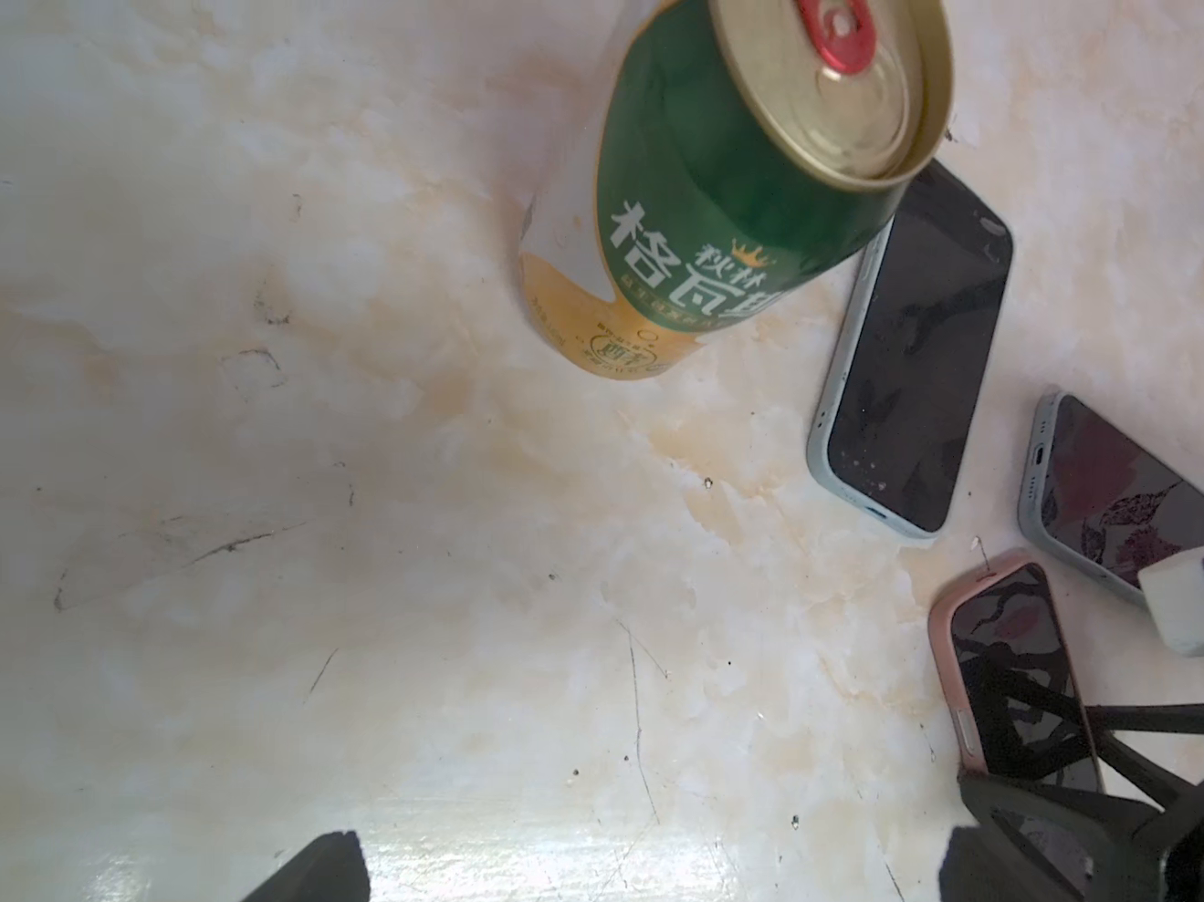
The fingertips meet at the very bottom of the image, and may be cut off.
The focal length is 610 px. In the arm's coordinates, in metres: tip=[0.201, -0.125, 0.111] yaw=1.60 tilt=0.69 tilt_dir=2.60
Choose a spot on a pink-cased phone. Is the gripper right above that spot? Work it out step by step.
Pink-cased phone: at (1005, 653)
Spot straight below the gripper: (503, 729)
Offset right in the picture ≈ 0.217 m
Offset up in the picture ≈ 0.013 m
Picture right, in the arm's axes = (cos(yaw), sin(yaw)) = (cos(1.60), sin(1.60)) = (-0.029, 1.000)
Picture up, in the arm's axes = (-sin(yaw), cos(yaw)) = (-1.000, -0.029)
Move = offset right · picture right + offset up · picture up = 0.217 · (-0.029, 1.000) + 0.013 · (-1.000, -0.029) = (-0.019, 0.217) m
Goal = tip + move = (0.201, -0.125) + (-0.019, 0.217) = (0.182, 0.092) m
Length of the move = √((-0.019)² + 0.217²) = 0.218 m
Lined up (within 0.02 m)? 0.218 ≥ 0.02, so no
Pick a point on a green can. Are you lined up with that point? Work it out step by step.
Green can: at (719, 190)
Spot straight below the gripper: (503, 729)
Offset right in the picture ≈ 0.014 m
Offset up in the picture ≈ 0.106 m
Picture right, in the arm's axes = (cos(yaw), sin(yaw)) = (cos(1.60), sin(1.60)) = (-0.029, 1.000)
Picture up, in the arm's axes = (-sin(yaw), cos(yaw)) = (-1.000, -0.029)
Move = offset right · picture right + offset up · picture up = 0.014 · (-0.029, 1.000) + 0.106 · (-1.000, -0.029) = (-0.106, 0.011) m
Goal = tip + move = (0.201, -0.125) + (-0.106, 0.011) = (0.095, -0.114) m
Length of the move = √((-0.106)² + 0.011²) = 0.107 m
Lined up (within 0.02 m)? 0.107 ≥ 0.02, so no
